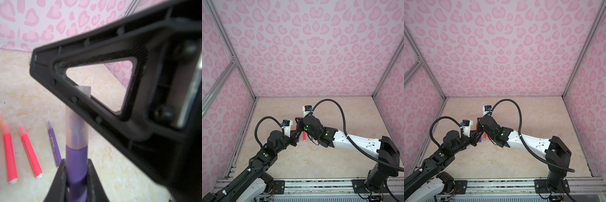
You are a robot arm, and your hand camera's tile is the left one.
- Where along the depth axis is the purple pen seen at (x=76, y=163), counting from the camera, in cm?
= 7
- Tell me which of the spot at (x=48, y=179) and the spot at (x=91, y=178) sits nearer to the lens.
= spot at (x=91, y=178)
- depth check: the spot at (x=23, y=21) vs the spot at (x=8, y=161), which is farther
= spot at (x=23, y=21)
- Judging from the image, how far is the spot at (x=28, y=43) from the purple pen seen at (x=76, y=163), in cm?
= 59
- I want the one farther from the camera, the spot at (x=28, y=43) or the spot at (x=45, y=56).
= spot at (x=28, y=43)
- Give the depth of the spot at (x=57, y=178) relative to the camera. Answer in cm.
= 6
